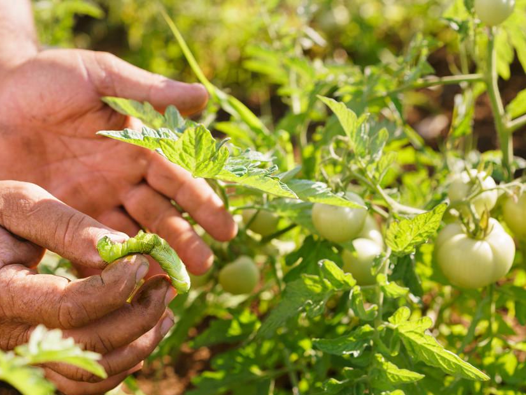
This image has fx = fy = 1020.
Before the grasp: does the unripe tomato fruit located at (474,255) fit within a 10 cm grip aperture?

yes

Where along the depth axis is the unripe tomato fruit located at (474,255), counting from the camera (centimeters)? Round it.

71 cm

